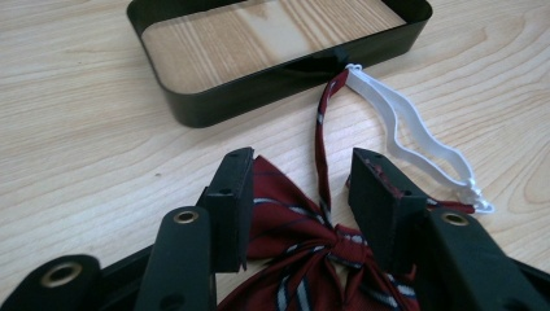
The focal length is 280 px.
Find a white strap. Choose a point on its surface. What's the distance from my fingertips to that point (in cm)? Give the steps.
Where the fingertips would meet: pixel (299, 174), depth ≈ 11.4 cm
White strap: pixel (392, 105), depth ≈ 19.0 cm
Forward = object depth − fingertip depth = 19.0 − 11.4 = 7.6 cm
Right of the fingertips ≈ 6.9 cm
Down from the fingertips ≈ -4.1 cm
Straight-line distance = √(forward² + right² + down²) = √(7.6² + 6.9² + (-4.1)²) = 11.1 cm
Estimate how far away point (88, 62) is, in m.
0.192
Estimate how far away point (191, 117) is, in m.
0.162
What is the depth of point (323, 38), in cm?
21.0
